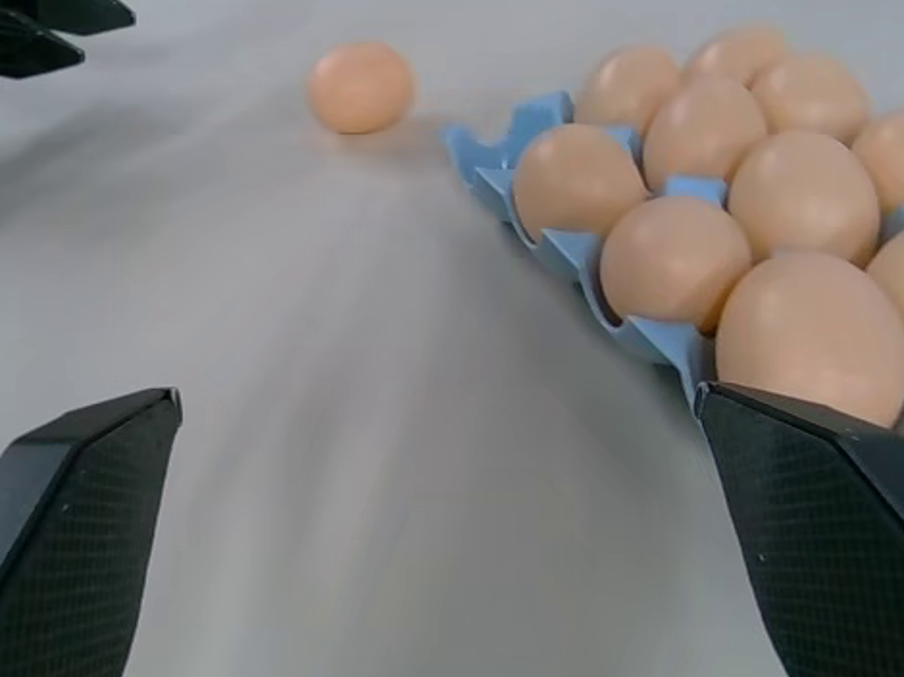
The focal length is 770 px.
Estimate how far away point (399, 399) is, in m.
0.229
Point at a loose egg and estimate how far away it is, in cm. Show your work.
Location: (364, 85)
Edges: (308, 88), (416, 88)
Apparent span = 416 - 308 = 108 px
Physical span ~ 4.8 cm
Distance = focal length * physical span / apparent span = 770 * 4.8 / 108 = 34.2 cm
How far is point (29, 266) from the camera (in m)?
0.305
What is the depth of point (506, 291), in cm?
26.2
